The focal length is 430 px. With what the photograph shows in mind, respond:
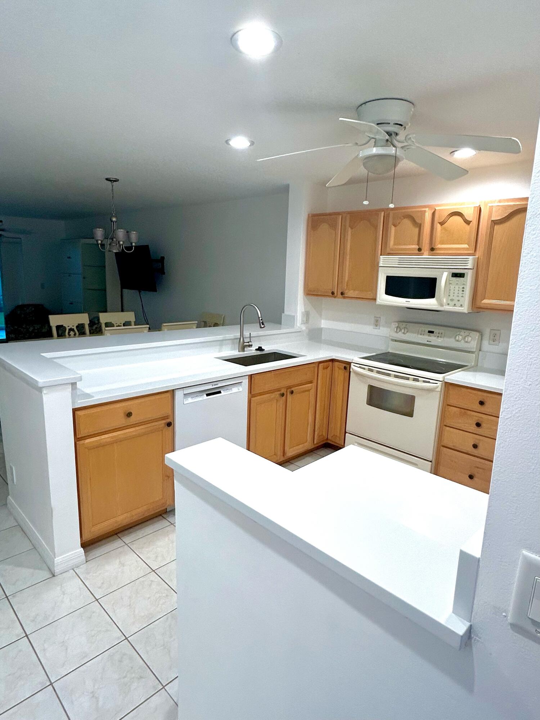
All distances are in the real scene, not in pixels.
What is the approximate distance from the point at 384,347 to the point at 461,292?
3.34 ft

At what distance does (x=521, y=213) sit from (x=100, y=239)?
12.7 feet

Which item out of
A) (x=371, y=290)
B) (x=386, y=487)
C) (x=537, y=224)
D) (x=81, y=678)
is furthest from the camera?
(x=371, y=290)

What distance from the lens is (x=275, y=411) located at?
3230mm

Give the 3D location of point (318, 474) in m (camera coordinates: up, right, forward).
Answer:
(-0.34, 0.14, 1.25)

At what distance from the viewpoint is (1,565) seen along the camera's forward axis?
2240 mm

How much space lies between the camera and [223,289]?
5348 mm

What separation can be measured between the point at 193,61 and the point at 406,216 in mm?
2070

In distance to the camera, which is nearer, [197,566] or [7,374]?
[197,566]

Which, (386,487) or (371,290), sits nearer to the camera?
(386,487)

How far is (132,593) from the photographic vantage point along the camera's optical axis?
2066 millimetres

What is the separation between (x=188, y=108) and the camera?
2.15m

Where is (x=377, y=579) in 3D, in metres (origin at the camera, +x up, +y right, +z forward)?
(-0.38, 0.19, 0.74)

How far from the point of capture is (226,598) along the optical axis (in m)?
1.11

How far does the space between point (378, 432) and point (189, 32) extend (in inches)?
108

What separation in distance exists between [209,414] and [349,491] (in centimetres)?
173

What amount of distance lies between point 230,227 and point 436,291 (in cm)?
287

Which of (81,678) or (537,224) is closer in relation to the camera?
(537,224)

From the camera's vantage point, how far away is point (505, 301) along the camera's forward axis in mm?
2848

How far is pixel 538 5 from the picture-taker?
123 centimetres

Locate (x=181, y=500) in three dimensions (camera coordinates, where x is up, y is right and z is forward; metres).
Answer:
(-0.40, -0.25, 1.20)

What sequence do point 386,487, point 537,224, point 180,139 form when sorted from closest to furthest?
point 537,224
point 386,487
point 180,139

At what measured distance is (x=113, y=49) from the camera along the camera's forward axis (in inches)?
62.8
